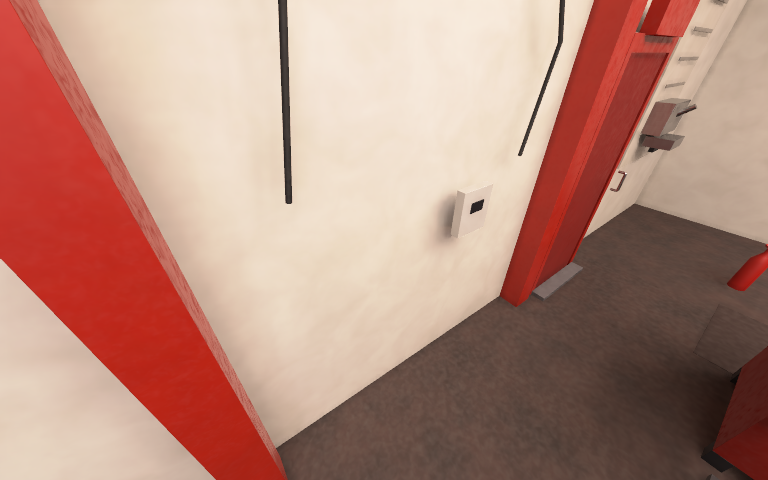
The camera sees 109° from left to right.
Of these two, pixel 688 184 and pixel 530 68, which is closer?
pixel 530 68

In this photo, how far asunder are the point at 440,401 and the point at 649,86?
3200 mm

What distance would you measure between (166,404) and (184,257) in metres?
0.49

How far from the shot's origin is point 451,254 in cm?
208.6

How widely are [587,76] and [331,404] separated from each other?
2.90 m

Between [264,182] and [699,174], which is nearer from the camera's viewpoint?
[264,182]

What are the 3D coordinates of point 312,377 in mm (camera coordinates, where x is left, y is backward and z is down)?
(458, -1777, 881)

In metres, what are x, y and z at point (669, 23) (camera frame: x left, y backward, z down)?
(-1.939, -1.883, -1.470)

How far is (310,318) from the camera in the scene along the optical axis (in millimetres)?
1522

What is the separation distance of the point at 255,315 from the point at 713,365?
145.81 inches

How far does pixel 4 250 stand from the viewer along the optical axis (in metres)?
0.54

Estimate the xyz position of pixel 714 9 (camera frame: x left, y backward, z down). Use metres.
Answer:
(-3.010, -2.525, -2.100)

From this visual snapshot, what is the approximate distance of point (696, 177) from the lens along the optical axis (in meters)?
4.28

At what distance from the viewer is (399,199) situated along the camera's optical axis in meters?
1.50

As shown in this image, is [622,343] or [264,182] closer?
[264,182]

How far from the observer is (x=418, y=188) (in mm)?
1551

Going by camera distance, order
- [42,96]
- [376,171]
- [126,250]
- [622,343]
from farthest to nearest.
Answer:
[622,343] > [376,171] > [126,250] > [42,96]

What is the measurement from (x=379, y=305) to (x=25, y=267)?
150.6 centimetres

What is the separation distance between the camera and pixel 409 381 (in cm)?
228.9

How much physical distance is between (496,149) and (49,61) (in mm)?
1892

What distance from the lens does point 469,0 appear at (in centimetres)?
120.1

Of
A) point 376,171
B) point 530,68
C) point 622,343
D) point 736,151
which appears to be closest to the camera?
point 376,171

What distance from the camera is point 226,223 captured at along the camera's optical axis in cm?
103.5
